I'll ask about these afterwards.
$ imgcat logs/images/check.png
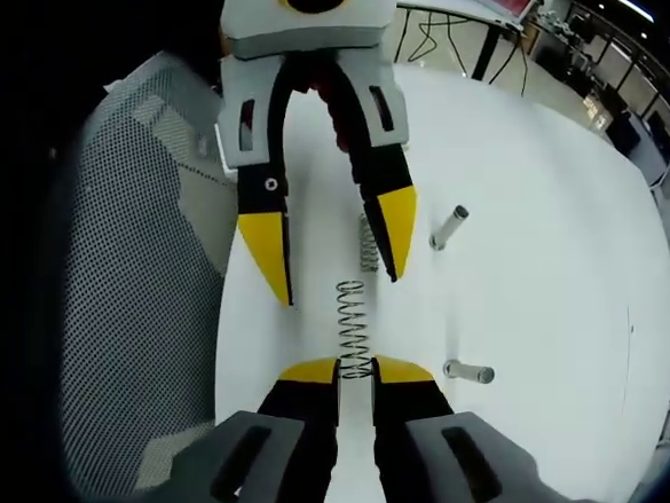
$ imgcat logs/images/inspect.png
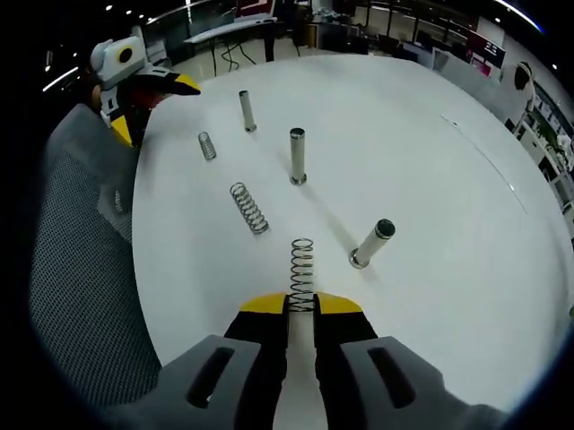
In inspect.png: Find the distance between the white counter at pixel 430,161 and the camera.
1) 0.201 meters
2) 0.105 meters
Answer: 1) 0.201 meters
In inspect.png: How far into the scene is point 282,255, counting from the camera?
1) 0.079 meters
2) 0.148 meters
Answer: 2) 0.148 meters
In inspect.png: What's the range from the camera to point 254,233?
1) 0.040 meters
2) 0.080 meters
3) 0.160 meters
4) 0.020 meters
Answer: 3) 0.160 meters
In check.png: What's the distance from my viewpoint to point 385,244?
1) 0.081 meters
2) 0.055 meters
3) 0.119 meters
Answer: 3) 0.119 meters
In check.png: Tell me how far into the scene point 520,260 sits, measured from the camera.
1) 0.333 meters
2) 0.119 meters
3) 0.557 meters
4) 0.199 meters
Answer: 4) 0.199 meters
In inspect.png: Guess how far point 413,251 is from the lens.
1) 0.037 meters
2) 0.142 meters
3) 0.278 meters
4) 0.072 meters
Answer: 2) 0.142 meters
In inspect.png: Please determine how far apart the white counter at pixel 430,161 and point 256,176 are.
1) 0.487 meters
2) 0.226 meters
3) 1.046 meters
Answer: 2) 0.226 meters
